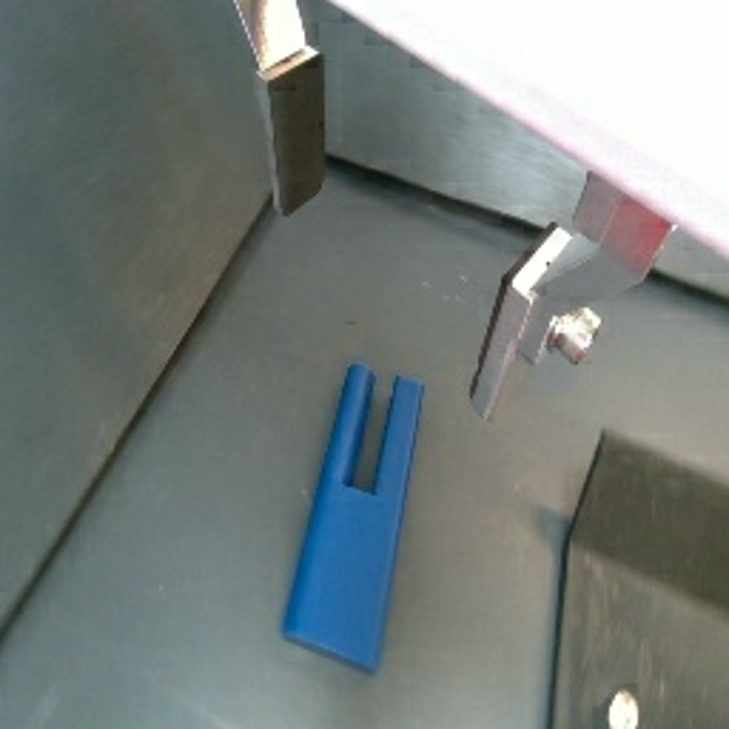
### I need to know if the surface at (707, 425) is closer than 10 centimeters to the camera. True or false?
false

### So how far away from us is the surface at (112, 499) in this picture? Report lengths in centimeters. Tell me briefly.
The surface at (112, 499) is at a depth of 20.6 centimeters.

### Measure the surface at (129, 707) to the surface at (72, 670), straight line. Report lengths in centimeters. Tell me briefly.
The straight-line distance between the surface at (129, 707) and the surface at (72, 670) is 2.7 centimeters.

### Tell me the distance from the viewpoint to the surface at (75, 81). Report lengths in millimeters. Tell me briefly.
The depth of the surface at (75, 81) is 211 millimeters.

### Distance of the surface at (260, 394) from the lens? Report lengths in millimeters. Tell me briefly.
From the viewpoint of this photo, the surface at (260, 394) is 233 millimeters away.

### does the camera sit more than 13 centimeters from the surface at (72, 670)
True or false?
true

